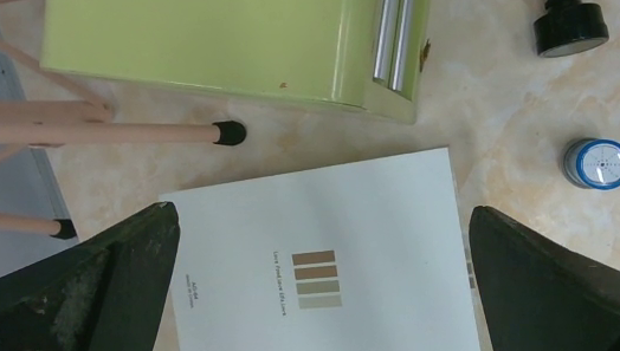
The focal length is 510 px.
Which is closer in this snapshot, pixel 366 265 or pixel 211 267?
pixel 366 265

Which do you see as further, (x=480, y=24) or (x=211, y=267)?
(x=211, y=267)

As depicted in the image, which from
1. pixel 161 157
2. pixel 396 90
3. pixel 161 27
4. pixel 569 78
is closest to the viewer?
pixel 161 27

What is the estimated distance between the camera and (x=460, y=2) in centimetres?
35.1

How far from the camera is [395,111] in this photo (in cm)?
30.4

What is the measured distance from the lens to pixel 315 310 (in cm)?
35.4

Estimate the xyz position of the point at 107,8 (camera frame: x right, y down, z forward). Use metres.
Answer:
(-0.086, -0.071, 0.215)

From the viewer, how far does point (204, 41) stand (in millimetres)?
207

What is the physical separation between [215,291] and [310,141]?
0.433 feet

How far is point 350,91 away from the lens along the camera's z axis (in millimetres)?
201

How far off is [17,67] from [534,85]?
18.40 inches

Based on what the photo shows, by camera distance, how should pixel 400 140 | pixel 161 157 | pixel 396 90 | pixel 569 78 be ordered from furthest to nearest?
pixel 161 157, pixel 400 140, pixel 569 78, pixel 396 90

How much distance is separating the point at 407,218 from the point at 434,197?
0.022 metres

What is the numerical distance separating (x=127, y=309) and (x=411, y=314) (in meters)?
0.248

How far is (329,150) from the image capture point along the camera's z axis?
39.0cm

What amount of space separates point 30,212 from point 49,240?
3.3 centimetres

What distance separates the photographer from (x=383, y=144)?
0.375 m

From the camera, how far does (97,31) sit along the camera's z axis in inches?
8.54

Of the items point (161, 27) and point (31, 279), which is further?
point (161, 27)

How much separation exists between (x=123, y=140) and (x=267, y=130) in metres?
0.114

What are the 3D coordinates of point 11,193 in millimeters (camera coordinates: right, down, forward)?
(-286, 17, 493)

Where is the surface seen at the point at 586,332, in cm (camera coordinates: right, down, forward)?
(4.5, 2.5, 8.3)

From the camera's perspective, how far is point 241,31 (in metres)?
0.203
